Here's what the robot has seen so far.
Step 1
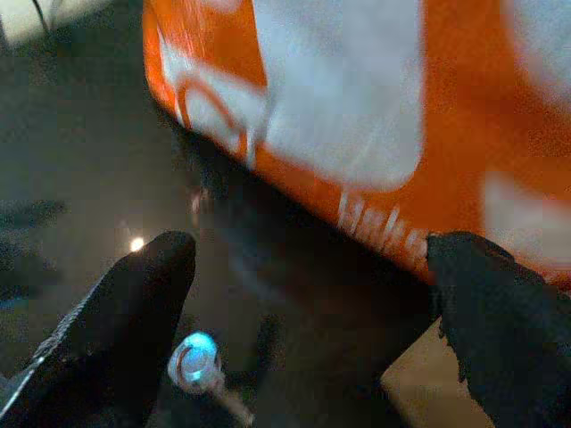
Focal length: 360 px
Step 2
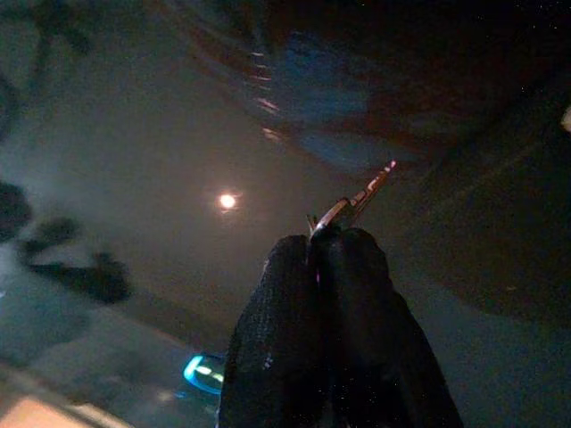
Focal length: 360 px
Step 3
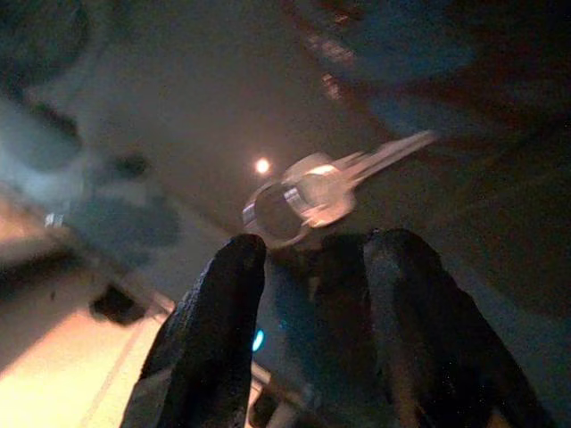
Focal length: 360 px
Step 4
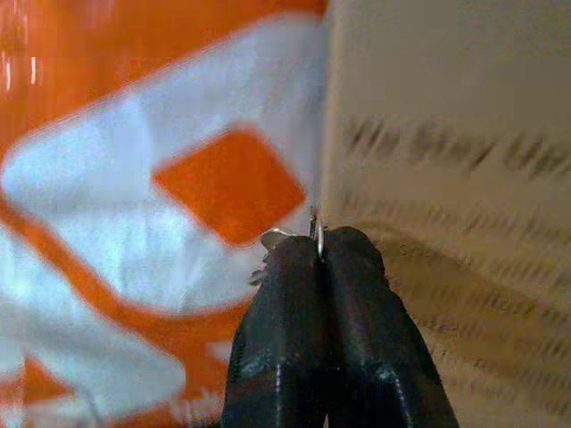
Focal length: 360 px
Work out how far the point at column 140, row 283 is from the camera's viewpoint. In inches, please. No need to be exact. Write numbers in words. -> seven inches
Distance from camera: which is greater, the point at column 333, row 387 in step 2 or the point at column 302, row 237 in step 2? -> the point at column 302, row 237 in step 2
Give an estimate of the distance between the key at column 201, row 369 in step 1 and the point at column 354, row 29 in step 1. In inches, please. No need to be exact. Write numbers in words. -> seven inches
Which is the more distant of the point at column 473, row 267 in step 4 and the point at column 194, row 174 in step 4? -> the point at column 194, row 174 in step 4
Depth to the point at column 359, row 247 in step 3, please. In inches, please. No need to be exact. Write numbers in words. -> four inches
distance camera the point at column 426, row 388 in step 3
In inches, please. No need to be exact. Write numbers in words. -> two inches
